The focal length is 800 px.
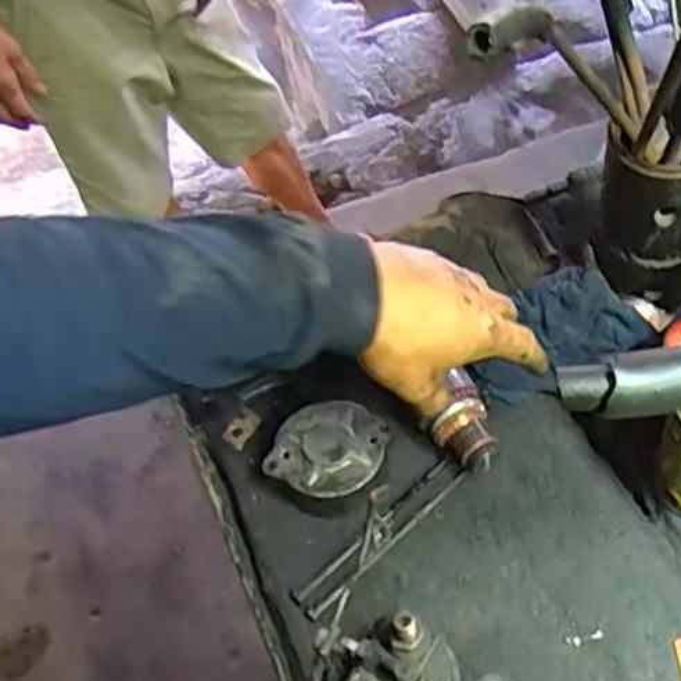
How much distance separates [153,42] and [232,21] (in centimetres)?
24.3

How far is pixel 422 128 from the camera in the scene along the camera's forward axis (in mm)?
2433

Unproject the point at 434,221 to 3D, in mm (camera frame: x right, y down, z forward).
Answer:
(87, -101, 722)

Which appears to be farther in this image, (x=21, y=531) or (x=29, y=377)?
(x=21, y=531)

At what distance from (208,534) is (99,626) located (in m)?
0.23

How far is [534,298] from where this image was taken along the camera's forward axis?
0.63 meters

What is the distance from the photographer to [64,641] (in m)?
1.41

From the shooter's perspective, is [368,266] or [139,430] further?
[139,430]

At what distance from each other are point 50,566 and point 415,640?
1.36 m

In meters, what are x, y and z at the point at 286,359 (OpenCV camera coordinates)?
(-0.025, 0.012, 0.429)

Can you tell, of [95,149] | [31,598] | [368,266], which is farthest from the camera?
[31,598]

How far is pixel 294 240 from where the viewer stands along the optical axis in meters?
0.41

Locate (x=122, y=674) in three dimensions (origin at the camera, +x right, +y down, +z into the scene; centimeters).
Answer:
(-36.0, 56.9, 137.4)

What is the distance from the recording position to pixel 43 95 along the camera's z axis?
3.688 ft

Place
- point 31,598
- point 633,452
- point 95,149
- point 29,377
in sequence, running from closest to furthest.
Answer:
point 29,377
point 633,452
point 95,149
point 31,598

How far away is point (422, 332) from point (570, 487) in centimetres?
21.3

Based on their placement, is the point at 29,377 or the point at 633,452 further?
the point at 633,452

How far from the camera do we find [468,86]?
8.034 ft

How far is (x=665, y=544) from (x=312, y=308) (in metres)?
0.32

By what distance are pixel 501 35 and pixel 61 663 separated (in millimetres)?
1321

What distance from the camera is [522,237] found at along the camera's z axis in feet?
2.29

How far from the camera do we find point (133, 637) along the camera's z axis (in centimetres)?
139.6

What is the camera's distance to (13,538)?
153.2 centimetres
